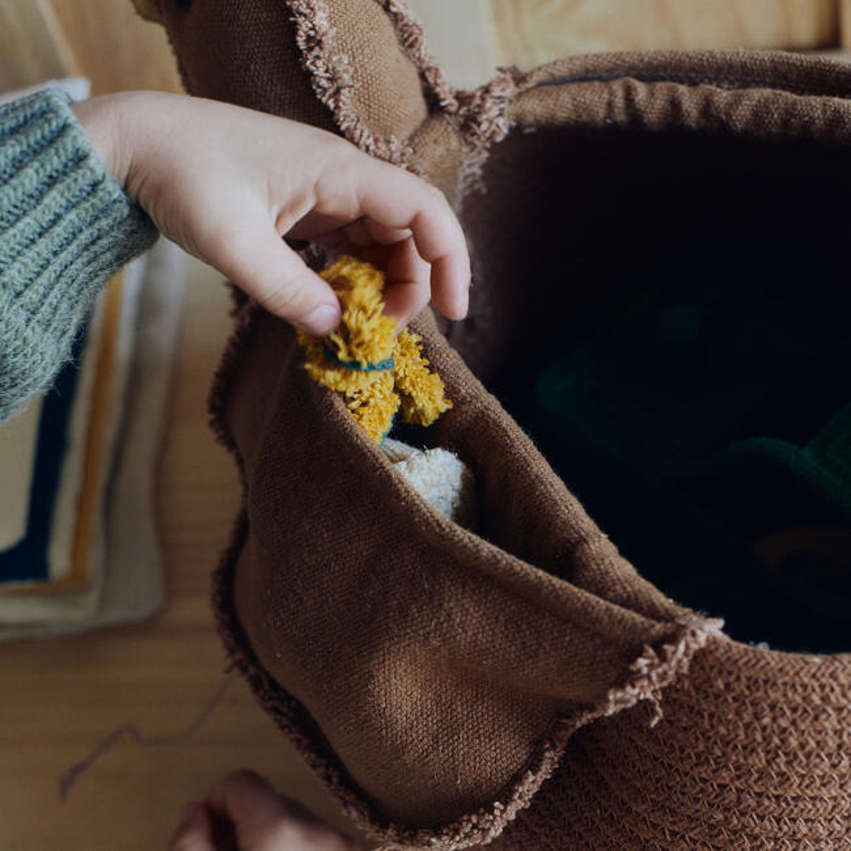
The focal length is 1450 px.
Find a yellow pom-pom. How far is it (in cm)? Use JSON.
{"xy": [372, 356], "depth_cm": 37.0}
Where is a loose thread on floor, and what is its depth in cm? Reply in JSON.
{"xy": [142, 739], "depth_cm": 51.3}
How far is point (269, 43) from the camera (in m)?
0.410
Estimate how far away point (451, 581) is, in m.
0.354
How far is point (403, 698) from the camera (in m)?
0.375
